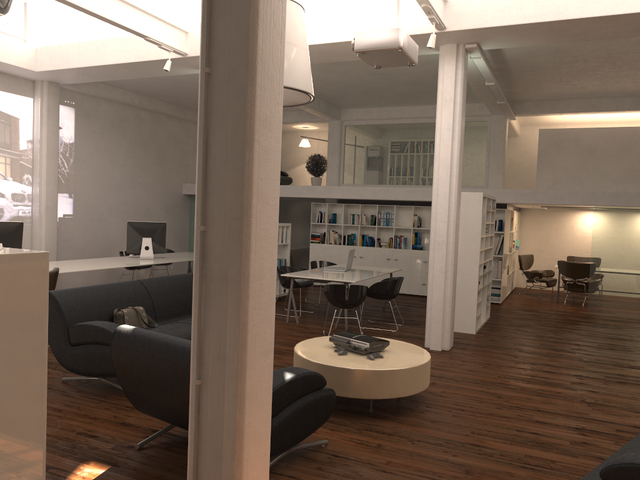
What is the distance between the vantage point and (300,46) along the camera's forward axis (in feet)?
22.1

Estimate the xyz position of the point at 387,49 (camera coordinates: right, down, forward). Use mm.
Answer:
(738, -2079, 6035)

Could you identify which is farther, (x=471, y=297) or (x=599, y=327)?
(x=599, y=327)

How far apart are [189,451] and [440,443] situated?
2.83 m

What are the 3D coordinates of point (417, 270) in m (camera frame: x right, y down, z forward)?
(2.69, 0.86, 15.33)

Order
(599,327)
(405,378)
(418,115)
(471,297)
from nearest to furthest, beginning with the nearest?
(405,378) → (471,297) → (599,327) → (418,115)

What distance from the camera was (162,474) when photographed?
4.53 m

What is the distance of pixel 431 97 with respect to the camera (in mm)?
14450

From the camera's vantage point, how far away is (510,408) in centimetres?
647

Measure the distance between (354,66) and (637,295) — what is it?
8543 mm

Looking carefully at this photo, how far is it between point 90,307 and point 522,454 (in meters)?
5.19

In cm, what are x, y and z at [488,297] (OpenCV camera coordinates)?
(376, 129, 1238)

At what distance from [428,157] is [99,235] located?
936 centimetres

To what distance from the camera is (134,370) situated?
15.2ft

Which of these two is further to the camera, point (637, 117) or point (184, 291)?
point (637, 117)

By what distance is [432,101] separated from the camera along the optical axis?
14994 millimetres

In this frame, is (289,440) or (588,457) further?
(588,457)

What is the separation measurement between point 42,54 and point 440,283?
9.59 m

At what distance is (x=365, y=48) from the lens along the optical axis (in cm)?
613

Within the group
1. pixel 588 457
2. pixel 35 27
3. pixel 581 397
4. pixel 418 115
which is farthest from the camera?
pixel 418 115

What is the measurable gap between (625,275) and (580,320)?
1791mm

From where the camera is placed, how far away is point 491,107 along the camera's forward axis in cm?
1387

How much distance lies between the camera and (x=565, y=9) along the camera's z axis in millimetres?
7617
